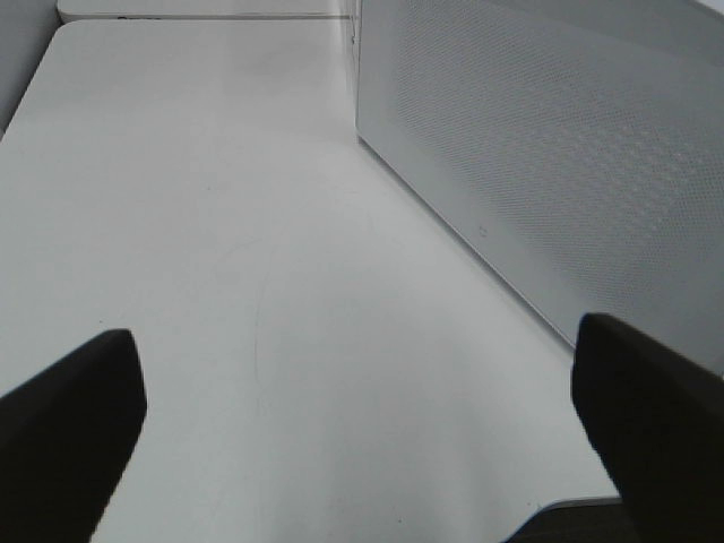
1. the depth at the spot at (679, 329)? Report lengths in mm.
Somewhere near 307 millimeters.
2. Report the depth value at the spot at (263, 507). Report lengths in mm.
Maybe 333 millimeters.
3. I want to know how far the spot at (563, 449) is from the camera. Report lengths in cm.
Close to 36.2 centimeters.
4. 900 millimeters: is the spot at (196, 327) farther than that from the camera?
No
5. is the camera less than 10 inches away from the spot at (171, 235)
No
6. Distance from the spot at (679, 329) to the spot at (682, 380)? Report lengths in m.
About 0.250 meters apart.
